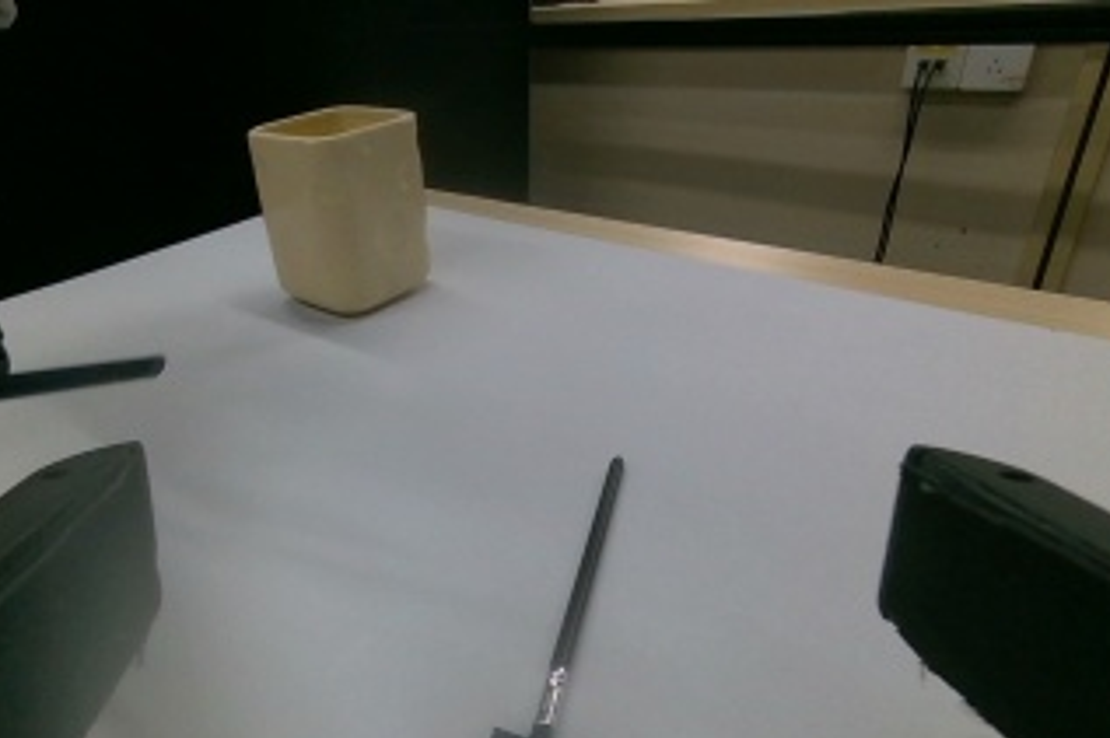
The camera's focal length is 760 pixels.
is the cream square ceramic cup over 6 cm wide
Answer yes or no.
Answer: Yes.
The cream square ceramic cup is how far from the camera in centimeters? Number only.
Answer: 42.3
